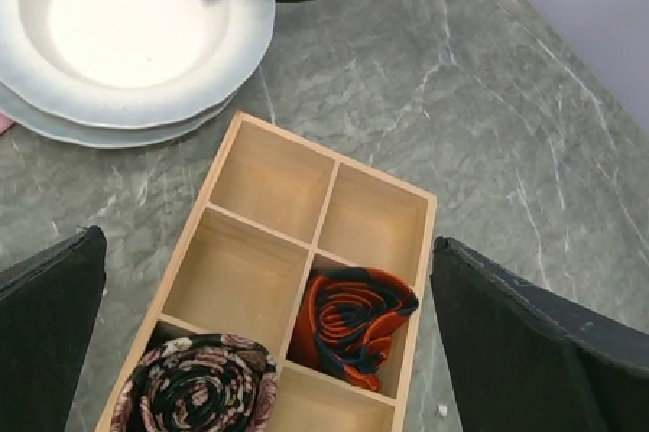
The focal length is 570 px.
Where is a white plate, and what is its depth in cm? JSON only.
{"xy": [91, 18], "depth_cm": 42.4}
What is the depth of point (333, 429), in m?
0.359
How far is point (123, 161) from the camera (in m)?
0.410
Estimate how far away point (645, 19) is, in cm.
61.6
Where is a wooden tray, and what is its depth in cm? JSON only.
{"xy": [286, 208], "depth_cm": 42.9}
